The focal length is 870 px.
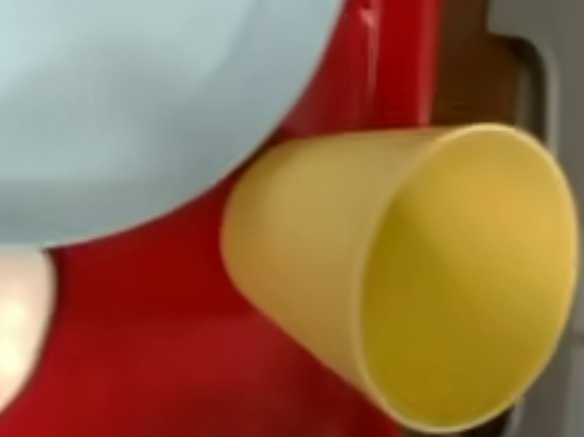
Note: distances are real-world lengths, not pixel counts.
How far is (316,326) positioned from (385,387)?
28 mm

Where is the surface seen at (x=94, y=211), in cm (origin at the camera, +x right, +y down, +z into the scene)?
(-5.1, -0.2, 22.9)

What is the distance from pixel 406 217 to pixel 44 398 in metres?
0.119

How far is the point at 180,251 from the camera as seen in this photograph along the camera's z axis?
26.0 cm

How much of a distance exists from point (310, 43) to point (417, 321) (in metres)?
0.087

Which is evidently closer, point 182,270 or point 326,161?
point 326,161

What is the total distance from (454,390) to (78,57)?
134 mm

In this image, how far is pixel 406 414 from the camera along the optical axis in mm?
207

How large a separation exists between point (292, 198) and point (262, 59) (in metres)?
0.048

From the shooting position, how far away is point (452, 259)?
0.844 ft

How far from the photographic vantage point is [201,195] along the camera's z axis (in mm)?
261

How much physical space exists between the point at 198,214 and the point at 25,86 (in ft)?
0.205

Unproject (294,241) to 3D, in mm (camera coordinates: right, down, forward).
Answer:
(1, 6, 219)

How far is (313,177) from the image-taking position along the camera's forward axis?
0.224 metres

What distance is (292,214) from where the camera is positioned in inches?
8.81

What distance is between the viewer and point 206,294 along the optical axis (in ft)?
0.877

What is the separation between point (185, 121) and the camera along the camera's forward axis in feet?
0.814

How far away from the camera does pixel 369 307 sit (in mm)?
271

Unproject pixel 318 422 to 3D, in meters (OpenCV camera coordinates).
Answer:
(0.010, 0.070, 0.298)
